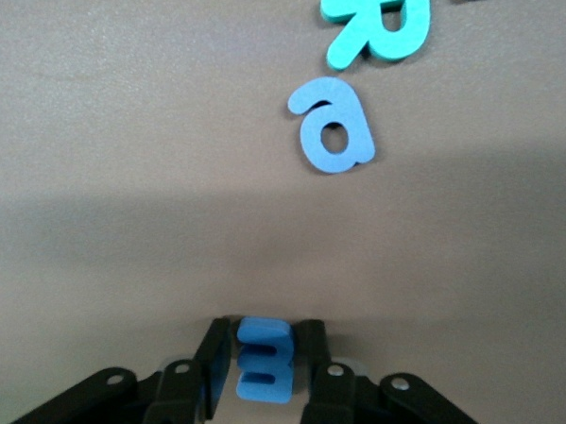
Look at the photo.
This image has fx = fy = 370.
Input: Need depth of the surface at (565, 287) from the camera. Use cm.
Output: 13.9 cm
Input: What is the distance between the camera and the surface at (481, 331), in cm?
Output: 14.7 cm
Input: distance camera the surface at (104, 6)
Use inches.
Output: 5.2 in
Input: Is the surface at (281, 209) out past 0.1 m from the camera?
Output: Yes
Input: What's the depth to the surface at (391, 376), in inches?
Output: 4.4 in
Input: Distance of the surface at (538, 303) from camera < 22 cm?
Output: Yes
